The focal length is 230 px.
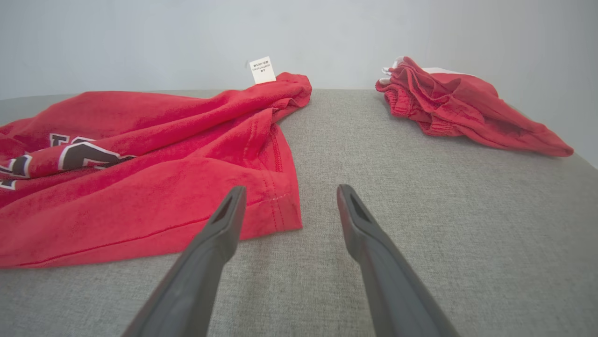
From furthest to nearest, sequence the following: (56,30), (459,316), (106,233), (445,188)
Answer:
(56,30), (445,188), (106,233), (459,316)

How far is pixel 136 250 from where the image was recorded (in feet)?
0.494

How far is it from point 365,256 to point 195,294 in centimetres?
5.3

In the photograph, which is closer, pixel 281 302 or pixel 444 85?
pixel 281 302

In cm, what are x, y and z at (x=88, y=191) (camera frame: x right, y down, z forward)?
(-15.4, 0.4, 16.5)

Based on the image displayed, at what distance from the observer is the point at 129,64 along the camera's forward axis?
1.707ft

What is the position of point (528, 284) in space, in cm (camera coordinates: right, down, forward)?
(14.1, 6.0, 13.2)

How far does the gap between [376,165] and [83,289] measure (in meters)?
0.230

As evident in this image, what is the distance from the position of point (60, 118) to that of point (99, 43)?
0.470 meters

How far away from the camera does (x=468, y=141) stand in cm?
23.6

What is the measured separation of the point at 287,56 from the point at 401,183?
41.8cm

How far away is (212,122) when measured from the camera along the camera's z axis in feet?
0.720

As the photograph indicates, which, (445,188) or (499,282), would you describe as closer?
(499,282)

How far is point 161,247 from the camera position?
0.152 metres

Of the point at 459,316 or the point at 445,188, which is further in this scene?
the point at 445,188

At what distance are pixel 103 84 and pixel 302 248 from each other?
2.279 ft

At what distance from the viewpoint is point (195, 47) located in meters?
0.489

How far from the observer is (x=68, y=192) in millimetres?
166

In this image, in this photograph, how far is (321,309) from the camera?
0.126m

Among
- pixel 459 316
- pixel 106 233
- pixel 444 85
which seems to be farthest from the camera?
pixel 444 85

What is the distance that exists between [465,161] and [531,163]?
0.070 meters

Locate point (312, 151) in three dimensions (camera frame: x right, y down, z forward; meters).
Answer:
(0.014, -0.033, 0.221)

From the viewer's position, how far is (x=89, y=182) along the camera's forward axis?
16.9cm
